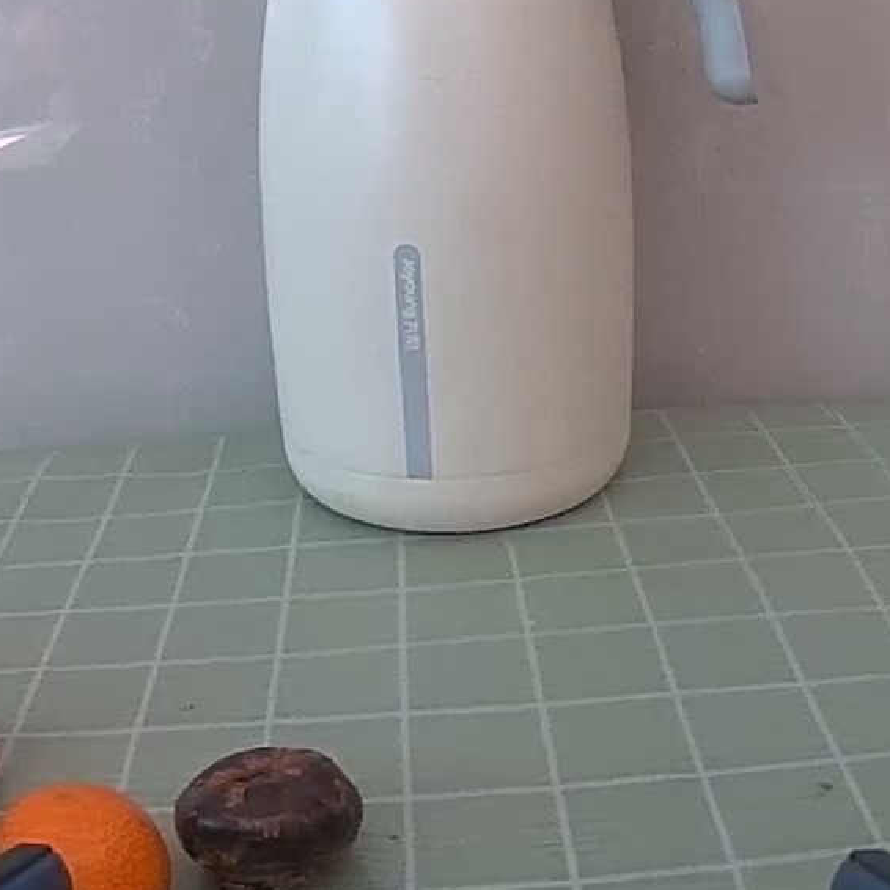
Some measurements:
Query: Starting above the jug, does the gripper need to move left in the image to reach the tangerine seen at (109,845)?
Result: Yes
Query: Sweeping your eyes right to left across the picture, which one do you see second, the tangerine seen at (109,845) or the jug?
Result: The tangerine
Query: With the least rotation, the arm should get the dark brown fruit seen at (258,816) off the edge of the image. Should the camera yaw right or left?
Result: Right
